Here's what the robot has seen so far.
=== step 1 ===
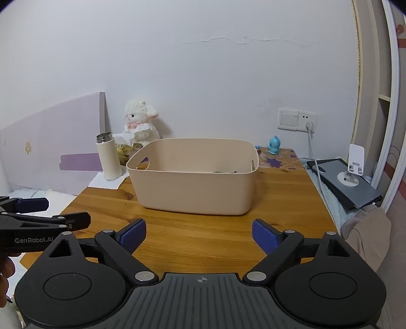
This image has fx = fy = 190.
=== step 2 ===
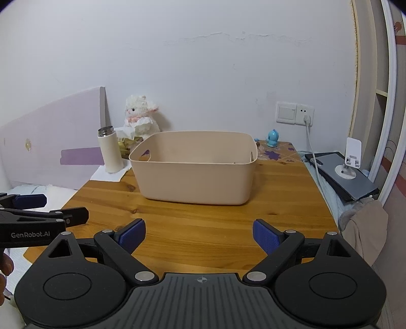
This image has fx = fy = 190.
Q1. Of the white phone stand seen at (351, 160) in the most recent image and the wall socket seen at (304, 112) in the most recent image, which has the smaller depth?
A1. the white phone stand

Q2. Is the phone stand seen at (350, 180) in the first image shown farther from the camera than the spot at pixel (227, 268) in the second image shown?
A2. yes

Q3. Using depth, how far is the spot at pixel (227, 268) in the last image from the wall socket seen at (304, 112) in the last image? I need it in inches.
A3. ~28.2 inches

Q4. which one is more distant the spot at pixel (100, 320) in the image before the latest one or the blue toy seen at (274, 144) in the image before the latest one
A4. the blue toy seen at (274, 144) in the image before the latest one

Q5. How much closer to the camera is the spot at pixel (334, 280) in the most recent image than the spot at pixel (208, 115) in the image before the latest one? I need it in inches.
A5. 28.2 inches

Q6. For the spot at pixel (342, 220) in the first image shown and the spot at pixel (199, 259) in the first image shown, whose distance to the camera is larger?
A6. the spot at pixel (342, 220) in the first image shown

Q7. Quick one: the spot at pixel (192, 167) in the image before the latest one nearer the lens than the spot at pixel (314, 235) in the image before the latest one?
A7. no

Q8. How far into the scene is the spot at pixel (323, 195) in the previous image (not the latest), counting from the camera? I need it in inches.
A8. ~22.3 inches

